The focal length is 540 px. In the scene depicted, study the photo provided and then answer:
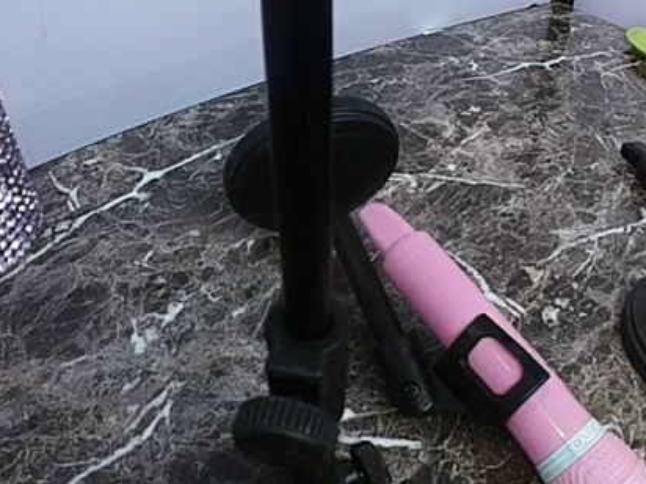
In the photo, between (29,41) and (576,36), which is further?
(576,36)

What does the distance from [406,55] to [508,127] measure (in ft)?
0.582

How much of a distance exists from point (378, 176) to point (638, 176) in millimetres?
248

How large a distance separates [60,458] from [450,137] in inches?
15.45

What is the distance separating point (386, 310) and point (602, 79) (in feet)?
1.562

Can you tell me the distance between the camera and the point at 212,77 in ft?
1.755

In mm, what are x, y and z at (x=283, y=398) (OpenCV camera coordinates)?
(-8, 33, 109)

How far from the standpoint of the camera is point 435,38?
636 millimetres

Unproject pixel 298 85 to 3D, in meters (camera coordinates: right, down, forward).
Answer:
(-0.003, -0.023, 0.076)

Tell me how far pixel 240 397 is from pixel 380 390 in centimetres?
7.4

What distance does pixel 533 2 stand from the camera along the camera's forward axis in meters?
0.818

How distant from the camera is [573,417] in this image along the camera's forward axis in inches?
8.38

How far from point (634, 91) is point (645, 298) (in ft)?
1.207

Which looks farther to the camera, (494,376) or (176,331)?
(176,331)

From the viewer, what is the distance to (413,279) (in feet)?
0.883

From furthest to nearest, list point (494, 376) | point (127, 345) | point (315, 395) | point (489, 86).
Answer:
point (489, 86)
point (127, 345)
point (494, 376)
point (315, 395)

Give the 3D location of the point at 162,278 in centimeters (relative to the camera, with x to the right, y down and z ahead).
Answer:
(-10.5, 2.4, 34.1)

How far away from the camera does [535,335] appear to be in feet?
0.996

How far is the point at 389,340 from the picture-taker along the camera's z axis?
0.274 m

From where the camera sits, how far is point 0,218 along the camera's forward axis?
0.090 metres

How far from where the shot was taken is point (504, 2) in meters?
0.757

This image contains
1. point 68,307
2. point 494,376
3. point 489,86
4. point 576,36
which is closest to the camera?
point 494,376

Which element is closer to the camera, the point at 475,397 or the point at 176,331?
the point at 475,397
